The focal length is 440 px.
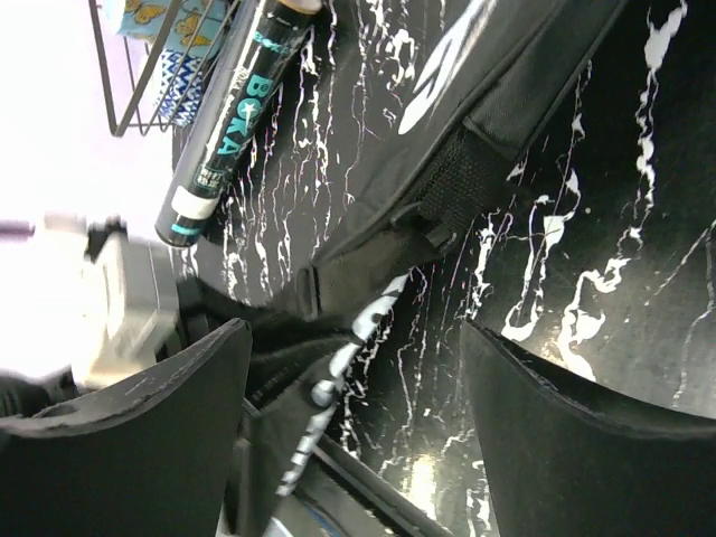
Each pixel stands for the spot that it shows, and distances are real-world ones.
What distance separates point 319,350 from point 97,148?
630 millimetres

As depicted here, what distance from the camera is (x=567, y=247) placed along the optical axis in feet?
0.872

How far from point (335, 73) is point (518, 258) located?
0.255m

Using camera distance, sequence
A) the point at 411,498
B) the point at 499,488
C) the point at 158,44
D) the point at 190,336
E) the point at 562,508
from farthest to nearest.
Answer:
1. the point at 158,44
2. the point at 411,498
3. the point at 190,336
4. the point at 499,488
5. the point at 562,508

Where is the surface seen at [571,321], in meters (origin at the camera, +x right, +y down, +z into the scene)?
(0.128, 0.030, 0.268)

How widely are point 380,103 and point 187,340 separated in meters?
0.257

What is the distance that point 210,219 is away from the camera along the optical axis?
2.144 feet

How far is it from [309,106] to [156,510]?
429 mm

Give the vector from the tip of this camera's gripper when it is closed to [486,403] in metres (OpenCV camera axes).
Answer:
(0.036, 0.016, -0.030)

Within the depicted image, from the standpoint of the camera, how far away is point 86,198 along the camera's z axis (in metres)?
0.711

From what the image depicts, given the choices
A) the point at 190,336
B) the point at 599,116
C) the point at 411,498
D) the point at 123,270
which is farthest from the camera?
the point at 411,498

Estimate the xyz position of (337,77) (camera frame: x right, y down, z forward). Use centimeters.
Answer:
(-2.4, -18.6, 41.4)

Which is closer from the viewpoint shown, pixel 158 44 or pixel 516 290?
pixel 516 290

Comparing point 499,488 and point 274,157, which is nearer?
point 499,488

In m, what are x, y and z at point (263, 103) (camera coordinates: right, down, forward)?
(-0.108, -0.185, 0.475)

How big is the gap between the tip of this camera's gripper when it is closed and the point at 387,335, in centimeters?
24.4

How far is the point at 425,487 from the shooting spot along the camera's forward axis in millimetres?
370

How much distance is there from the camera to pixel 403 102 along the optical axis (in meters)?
0.354

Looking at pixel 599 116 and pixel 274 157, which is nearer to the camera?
pixel 599 116

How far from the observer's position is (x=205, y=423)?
10.3cm

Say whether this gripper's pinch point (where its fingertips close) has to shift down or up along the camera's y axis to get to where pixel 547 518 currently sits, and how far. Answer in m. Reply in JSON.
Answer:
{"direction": "down", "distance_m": 0.027}

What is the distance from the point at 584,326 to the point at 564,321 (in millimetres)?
12

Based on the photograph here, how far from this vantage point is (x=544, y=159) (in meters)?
0.272

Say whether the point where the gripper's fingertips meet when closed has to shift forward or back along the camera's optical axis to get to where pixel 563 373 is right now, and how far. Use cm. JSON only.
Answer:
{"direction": "back", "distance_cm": 5.4}

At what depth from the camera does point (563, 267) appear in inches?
10.57

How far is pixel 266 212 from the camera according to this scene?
53.0cm

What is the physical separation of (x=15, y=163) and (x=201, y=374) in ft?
2.451
